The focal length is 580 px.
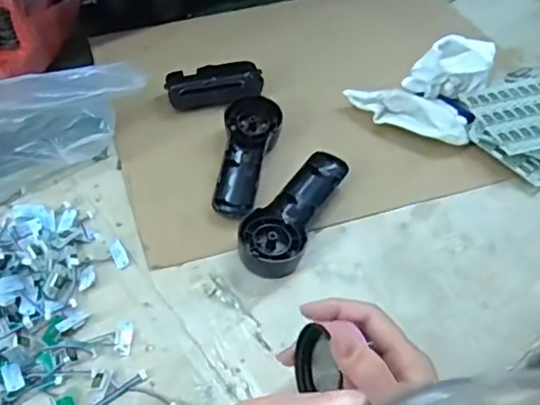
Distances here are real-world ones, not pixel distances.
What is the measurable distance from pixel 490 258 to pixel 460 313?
0.239ft

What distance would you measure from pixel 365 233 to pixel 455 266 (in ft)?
0.284

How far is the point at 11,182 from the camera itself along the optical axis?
0.583 m

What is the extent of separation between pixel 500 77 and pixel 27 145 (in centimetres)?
53.6

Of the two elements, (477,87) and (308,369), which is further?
(477,87)

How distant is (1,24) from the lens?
1.992 ft

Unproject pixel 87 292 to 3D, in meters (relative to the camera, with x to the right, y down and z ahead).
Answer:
(-0.159, 0.078, 0.497)

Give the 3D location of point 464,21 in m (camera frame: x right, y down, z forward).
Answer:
(0.270, -0.252, 0.818)

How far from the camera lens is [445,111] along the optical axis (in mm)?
628

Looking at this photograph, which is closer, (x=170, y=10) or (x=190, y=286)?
(x=190, y=286)

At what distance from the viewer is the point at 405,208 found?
0.594m

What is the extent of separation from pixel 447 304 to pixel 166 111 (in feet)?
1.193

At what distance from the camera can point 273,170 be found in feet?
1.926

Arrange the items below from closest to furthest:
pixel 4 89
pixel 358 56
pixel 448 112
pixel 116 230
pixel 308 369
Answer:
pixel 308 369 → pixel 4 89 → pixel 116 230 → pixel 448 112 → pixel 358 56

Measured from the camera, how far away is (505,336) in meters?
0.490

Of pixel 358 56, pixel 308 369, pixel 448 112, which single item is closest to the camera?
pixel 308 369

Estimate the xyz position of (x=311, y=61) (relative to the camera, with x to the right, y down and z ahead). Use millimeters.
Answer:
(55, -186, 765)

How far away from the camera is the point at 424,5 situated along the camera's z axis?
33.99 inches

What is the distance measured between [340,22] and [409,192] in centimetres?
34.7

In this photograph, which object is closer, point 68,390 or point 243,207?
point 68,390

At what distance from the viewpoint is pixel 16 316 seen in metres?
0.461

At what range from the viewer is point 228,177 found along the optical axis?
576 millimetres

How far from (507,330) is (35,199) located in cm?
45.2
